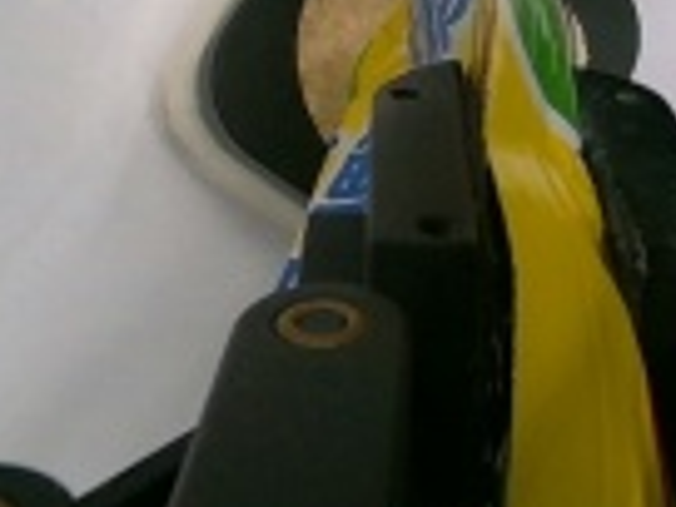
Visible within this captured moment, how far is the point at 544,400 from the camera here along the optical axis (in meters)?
0.08

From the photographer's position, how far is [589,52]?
8.31 inches

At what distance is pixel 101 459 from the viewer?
0.27 meters

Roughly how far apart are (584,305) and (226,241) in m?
0.20

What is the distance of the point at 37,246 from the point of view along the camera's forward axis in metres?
0.26

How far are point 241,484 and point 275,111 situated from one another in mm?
138

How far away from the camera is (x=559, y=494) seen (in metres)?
0.07

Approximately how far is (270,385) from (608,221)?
0.03m

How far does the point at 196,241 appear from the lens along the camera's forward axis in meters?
0.28

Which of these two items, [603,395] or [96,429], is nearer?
[603,395]

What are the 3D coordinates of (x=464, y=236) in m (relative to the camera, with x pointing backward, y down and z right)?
(-0.082, -0.001, 0.010)

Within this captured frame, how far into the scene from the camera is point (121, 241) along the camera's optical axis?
269 millimetres

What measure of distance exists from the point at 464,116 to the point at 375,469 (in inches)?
1.84

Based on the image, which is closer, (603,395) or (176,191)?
(603,395)

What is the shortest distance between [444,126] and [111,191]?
18.1 cm

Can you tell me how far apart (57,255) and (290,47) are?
99mm

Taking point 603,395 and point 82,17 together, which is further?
point 82,17

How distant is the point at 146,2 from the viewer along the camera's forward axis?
26.6 centimetres

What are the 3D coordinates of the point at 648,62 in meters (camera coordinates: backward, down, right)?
(-0.307, -0.056, 0.091)

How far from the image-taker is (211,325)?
27.8 cm

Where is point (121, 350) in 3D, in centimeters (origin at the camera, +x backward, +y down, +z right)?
(-27.2, 2.3, -5.3)
